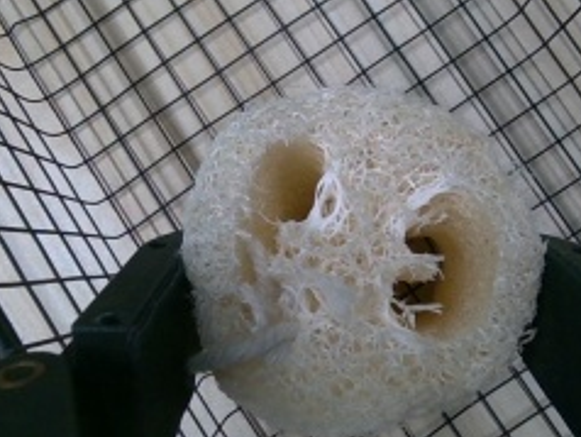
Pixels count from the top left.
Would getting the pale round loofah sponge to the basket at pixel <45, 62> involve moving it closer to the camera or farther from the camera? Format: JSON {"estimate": "farther"}
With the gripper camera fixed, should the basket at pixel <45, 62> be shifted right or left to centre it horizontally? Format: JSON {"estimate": "right"}
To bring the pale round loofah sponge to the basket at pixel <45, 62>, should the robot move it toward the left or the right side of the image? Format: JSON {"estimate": "left"}
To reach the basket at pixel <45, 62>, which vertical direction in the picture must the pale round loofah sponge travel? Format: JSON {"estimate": "up"}
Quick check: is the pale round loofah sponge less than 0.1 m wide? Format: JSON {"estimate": true}
